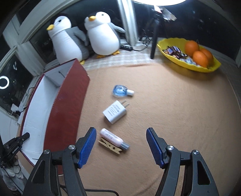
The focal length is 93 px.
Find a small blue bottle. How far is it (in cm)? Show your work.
Pixel: (121, 90)
Edges: (112, 91), (133, 91)
Size in pixels = 133 − 112 = 21 px
True size ≈ 5.8 cm
Distance from the camera = focal length × true size / size in pixels = 93 × 5.8 / 21 = 25.7 cm
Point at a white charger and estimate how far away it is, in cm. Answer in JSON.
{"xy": [115, 111], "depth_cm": 21.4}
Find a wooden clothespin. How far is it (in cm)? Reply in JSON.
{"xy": [109, 147], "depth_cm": 18.9}
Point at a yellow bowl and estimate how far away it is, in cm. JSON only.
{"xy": [188, 65], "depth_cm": 20.9}
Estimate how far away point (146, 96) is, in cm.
24.2
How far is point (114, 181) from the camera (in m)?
0.158
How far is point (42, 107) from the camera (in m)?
0.267
